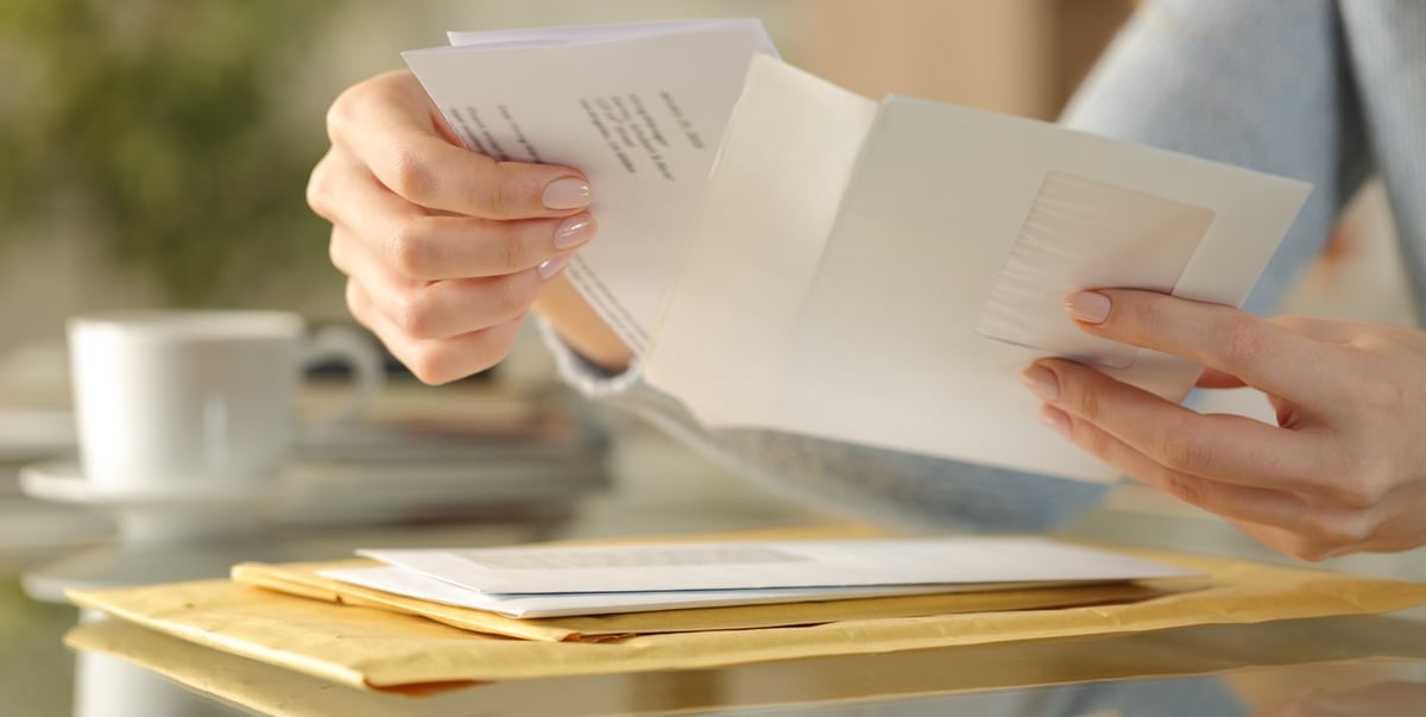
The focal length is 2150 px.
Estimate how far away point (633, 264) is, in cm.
62.1
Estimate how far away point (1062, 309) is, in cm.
57.7
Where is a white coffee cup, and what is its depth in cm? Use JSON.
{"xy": [200, 396], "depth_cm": 79.3}
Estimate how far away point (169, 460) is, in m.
0.785
